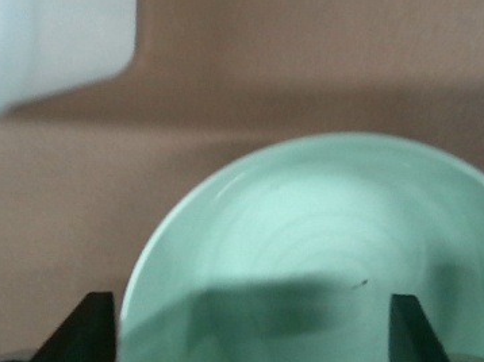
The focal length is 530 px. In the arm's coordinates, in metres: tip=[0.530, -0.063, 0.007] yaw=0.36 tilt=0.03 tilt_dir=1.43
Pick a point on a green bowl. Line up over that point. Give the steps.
Green bowl: at (254, 312)
Going straight down, the gripper lands at: (253, 313)
Gap right in the image ≈ 0.001 m
Gap up in the image ≈ 0.001 m
Image right, in the arm's axes = (cos(yaw), sin(yaw)) = (cos(0.36), sin(0.36)) = (0.936, 0.352)
Image up, in the arm's axes = (-sin(yaw), cos(yaw)) = (-0.352, 0.936)
Move = gap right × image right + gap up × image up = 0.001 × (0.936, 0.352) + 0.001 × (-0.352, 0.936) = (0.001, 0.001) m
Goal = tip + move = (0.530, -0.063) + (0.001, 0.001) = (0.531, -0.062) m
Length of the move = √(0.001² + 0.001²) = 0.001 m
Lined up to begin with (within 0.02 m)? 0.001 < 0.02, so yes
